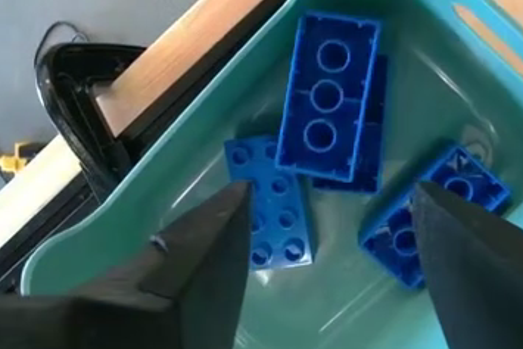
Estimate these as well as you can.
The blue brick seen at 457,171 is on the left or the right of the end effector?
right
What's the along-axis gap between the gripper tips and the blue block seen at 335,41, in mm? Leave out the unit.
89
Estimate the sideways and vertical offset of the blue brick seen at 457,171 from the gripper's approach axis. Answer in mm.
right 62; down 40
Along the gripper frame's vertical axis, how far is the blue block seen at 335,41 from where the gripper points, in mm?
up 21
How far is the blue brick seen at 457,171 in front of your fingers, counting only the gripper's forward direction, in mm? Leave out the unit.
100
